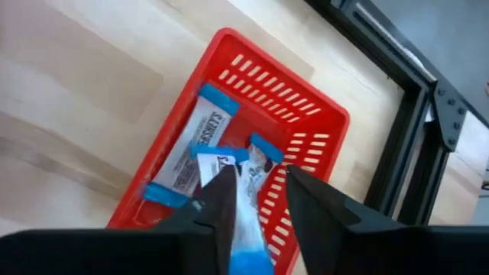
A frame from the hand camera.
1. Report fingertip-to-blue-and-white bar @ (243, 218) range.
2.9 in
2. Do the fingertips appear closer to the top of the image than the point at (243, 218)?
yes
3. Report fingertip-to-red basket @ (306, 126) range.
4.4 in
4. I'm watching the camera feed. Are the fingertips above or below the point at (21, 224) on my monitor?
above
